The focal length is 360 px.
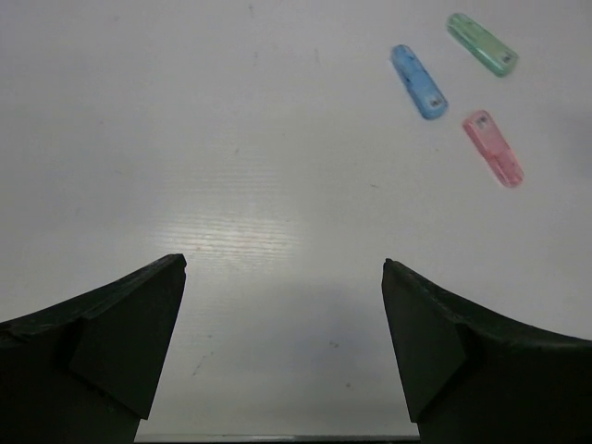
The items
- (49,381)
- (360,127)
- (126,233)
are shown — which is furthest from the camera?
(360,127)

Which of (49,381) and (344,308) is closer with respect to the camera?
(49,381)

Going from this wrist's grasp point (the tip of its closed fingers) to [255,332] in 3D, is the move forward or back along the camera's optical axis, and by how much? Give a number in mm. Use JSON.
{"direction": "forward", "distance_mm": 193}

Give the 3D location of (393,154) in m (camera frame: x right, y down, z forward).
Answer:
(0.100, -0.072, 0.371)

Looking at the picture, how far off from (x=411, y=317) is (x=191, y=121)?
12.62 inches

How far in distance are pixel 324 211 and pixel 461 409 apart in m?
0.288

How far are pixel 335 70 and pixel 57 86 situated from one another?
28.4 cm

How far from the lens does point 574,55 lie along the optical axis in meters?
0.395

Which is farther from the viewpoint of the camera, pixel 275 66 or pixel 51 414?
pixel 275 66

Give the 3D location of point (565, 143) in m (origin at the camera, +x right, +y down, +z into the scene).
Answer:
(0.286, -0.087, 0.381)

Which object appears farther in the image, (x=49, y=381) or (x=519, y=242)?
(x=519, y=242)

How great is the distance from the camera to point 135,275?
119mm

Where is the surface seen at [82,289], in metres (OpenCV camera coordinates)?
(-0.201, 0.061, 0.339)

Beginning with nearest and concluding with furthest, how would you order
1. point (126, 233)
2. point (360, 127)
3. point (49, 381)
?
point (49, 381) < point (126, 233) < point (360, 127)

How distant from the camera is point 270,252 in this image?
0.353 meters

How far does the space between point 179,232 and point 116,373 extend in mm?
265

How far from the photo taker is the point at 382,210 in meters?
0.363

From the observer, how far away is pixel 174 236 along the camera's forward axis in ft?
1.149

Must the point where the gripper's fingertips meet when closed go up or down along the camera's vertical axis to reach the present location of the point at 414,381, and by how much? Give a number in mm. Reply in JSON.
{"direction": "down", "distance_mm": 30}

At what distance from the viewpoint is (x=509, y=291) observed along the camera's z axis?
35.9 cm

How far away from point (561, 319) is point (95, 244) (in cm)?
46.2

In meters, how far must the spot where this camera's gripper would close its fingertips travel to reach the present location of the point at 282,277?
0.204

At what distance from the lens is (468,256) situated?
1.186ft

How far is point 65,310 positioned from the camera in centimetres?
8.8

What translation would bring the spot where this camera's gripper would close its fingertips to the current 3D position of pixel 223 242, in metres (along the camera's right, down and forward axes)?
(-0.064, 0.000, 0.202)

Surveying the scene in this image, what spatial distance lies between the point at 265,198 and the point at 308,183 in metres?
0.045

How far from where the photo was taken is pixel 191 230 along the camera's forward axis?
13.84 inches
